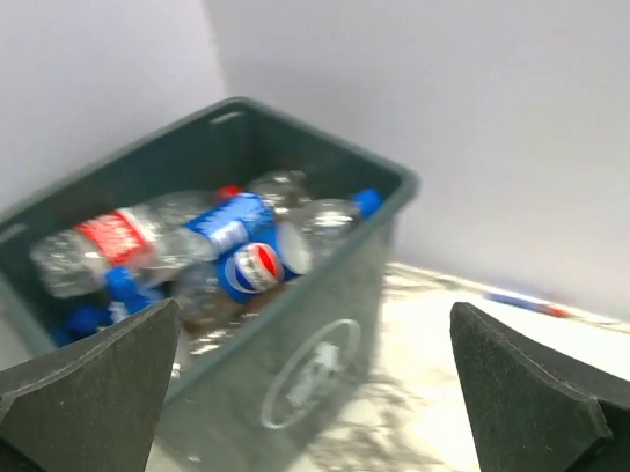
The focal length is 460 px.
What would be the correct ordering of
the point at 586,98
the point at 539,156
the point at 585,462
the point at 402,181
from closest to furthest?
the point at 585,462
the point at 402,181
the point at 586,98
the point at 539,156

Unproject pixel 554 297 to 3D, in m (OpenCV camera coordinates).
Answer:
(0.383, 0.099, 0.703)

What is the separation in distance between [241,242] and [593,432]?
0.391 meters

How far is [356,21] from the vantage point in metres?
0.543

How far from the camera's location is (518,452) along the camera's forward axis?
92 millimetres

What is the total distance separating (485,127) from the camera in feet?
1.840

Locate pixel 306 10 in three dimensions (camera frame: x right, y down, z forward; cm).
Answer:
(-1.0, -27.3, 56.1)

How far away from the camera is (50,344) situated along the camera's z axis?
1.015ft

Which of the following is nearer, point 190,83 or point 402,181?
point 402,181

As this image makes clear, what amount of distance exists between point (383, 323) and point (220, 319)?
0.330 m

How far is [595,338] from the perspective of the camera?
0.655 metres

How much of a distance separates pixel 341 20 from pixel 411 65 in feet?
0.328

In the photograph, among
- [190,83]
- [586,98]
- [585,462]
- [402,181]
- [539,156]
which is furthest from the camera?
[190,83]

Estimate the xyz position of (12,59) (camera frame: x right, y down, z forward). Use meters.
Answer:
(-0.257, -0.150, 0.400)

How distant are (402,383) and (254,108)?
41.7cm

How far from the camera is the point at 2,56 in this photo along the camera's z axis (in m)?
0.393

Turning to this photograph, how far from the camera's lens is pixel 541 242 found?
25.29 inches

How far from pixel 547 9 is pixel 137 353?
0.503 meters

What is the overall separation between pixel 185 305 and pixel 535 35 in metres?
0.454

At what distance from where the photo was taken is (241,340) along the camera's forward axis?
0.303 metres

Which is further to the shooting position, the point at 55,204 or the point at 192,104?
the point at 192,104

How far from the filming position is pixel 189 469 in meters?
0.378

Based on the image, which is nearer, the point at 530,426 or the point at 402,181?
the point at 530,426
